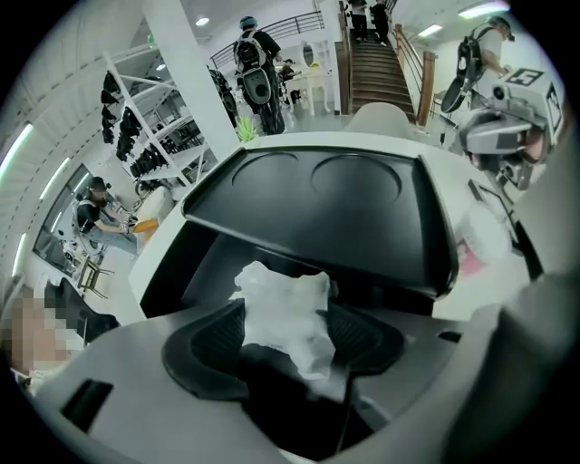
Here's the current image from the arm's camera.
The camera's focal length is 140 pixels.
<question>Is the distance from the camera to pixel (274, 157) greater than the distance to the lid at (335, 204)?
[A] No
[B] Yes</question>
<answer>[B]</answer>
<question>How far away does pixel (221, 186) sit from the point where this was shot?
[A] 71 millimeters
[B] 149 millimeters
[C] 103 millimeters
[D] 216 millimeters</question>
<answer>[B]</answer>
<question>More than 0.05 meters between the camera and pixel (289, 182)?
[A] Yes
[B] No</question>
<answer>[A]</answer>
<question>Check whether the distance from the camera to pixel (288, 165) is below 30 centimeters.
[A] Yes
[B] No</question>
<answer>[A]</answer>
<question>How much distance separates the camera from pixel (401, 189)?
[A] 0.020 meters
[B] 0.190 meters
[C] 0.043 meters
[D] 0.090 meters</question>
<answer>[D]</answer>
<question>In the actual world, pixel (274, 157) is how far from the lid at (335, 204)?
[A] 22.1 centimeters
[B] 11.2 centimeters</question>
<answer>[B]</answer>
